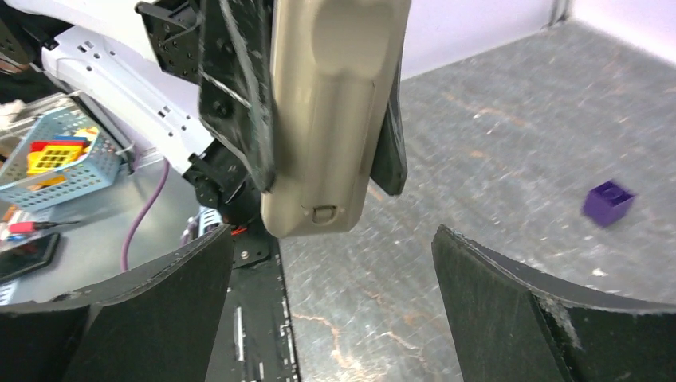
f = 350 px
L/R offset to the purple brick from the tips?
A: left by 31.4 cm
B: right by 31.4 cm
B
how far do I still have to push forward to be even with the purple brick
A: 47.6 cm
B: 27.4 cm
C: 82.8 cm
D: 15.7 cm
D
